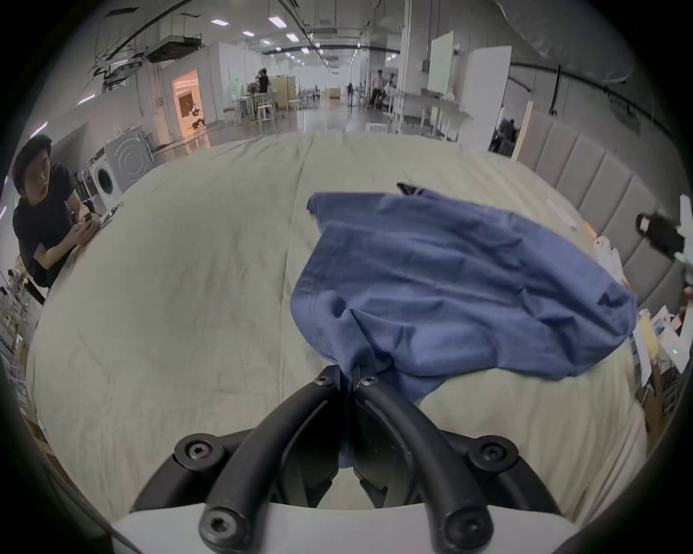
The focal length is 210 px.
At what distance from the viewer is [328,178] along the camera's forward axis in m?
0.37

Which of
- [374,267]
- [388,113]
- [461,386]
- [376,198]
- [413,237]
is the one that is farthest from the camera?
[388,113]

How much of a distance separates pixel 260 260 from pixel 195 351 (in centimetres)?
12.3

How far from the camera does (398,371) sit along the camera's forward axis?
5.83 inches

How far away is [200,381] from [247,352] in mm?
54

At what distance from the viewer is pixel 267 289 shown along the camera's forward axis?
0.20 meters

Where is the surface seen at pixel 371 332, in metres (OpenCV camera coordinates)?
(0.019, 0.042, 0.155)

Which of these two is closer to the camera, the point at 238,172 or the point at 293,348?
the point at 293,348

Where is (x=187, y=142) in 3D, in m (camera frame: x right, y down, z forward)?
(-4.051, -3.446, 3.413)

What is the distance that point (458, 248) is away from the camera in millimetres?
227

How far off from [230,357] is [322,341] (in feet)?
0.28

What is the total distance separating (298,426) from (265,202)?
32.7cm

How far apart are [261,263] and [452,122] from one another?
398.2 cm

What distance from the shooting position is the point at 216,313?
17.8 cm

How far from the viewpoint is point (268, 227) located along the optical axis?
26.3 centimetres

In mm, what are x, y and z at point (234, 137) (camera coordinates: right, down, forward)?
(-2149, -2679, 2937)

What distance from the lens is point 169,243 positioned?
9.61 inches

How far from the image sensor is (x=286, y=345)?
6.45 inches

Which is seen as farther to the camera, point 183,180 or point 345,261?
point 183,180

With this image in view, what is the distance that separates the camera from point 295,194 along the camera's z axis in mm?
322

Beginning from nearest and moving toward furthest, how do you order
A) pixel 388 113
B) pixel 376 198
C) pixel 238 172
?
1. pixel 376 198
2. pixel 238 172
3. pixel 388 113

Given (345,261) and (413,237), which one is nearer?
(345,261)

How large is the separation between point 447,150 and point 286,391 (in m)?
0.84
